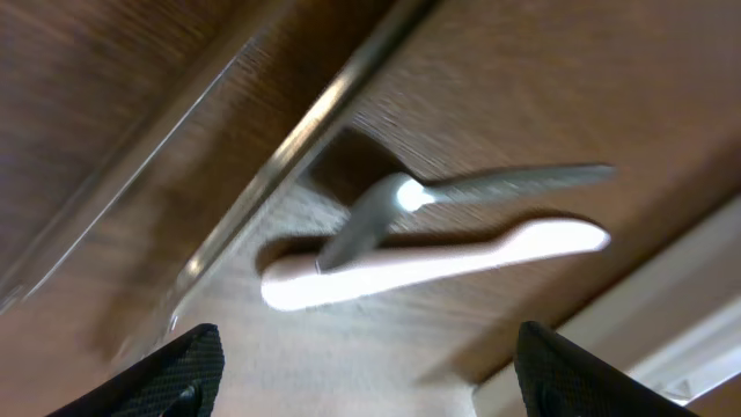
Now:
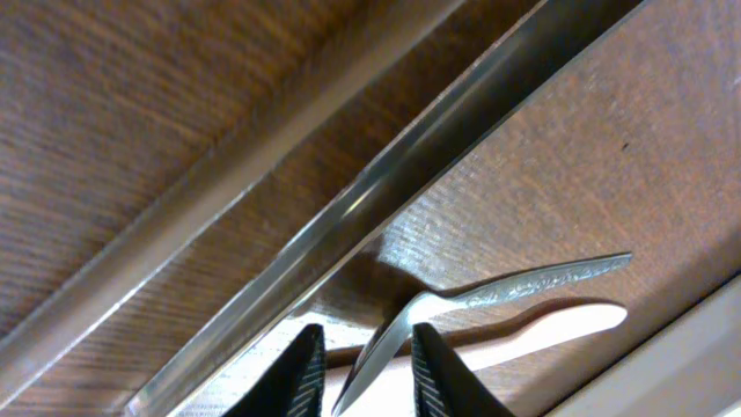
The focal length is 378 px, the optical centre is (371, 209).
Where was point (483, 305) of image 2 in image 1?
[465, 202]
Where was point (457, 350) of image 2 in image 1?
[442, 250]
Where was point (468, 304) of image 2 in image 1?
[450, 197]
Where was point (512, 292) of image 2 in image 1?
[493, 192]
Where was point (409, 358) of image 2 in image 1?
[393, 252]
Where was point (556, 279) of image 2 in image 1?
[536, 184]
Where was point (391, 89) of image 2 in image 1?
out of view
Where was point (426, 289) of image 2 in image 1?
[408, 172]
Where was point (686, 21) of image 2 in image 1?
out of view
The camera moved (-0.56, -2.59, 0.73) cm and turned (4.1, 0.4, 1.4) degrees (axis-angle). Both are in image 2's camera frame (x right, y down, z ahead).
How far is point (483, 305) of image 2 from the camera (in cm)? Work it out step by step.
Same point in image 1: (465, 202)
Lens distortion: small
Corrected for the turn = (465, 202) rotated by (-4.1, -0.4, -1.4) degrees = (462, 227)
Parallax in y = 227 - 305 = -78 px
Pixels from centre = 227 - 209 = 18 px
Depth = (focal length * move down - pixels from centre * move ahead) / parallax = (378 * (-2.59) - 18 * 0.73) / (-78) = (-979.02 - 13.14) / (-78) = -992.16 / (-78) = 12.7 cm
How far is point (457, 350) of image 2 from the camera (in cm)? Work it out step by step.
Same point in image 1: (442, 250)
Lens distortion: small
Corrected for the turn = (442, 250) rotated by (-4.1, -0.4, -1.4) degrees = (441, 276)
Parallax in y = 276 - 350 = -74 px
Pixels from centre = 276 - 209 = 67 px
Depth = (focal length * move down - pixels from centre * move ahead) / parallax = (378 * (-2.59) - 67 * 0.73) / (-74) = (-979.02 - 48.91) / (-74) = -1027.93 / (-74) = 13.9 cm
